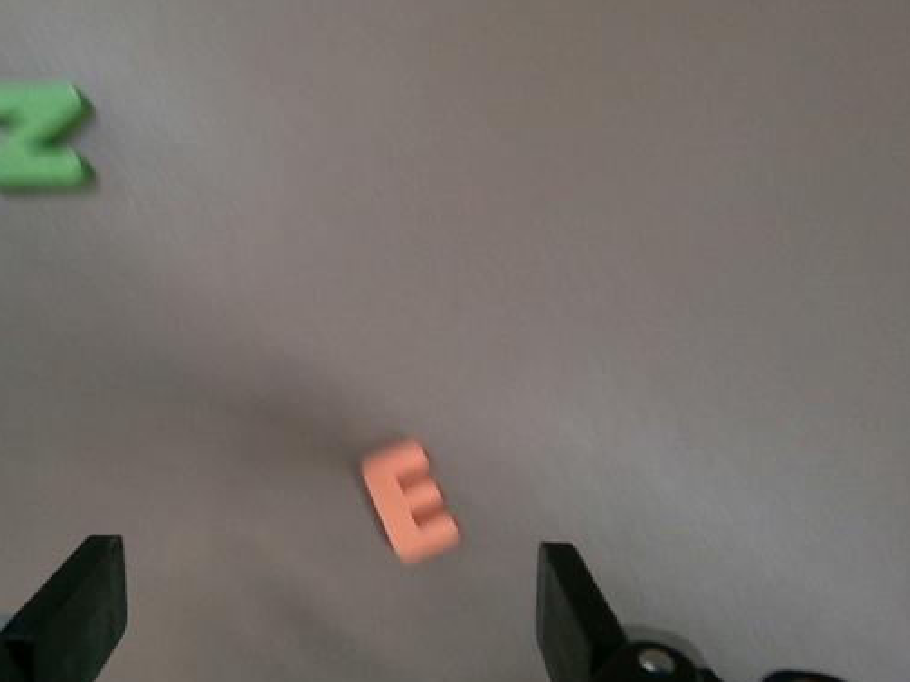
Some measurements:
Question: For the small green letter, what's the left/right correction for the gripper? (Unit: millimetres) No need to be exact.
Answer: 92 mm to the left

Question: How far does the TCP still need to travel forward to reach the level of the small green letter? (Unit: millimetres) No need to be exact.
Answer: About 55 mm

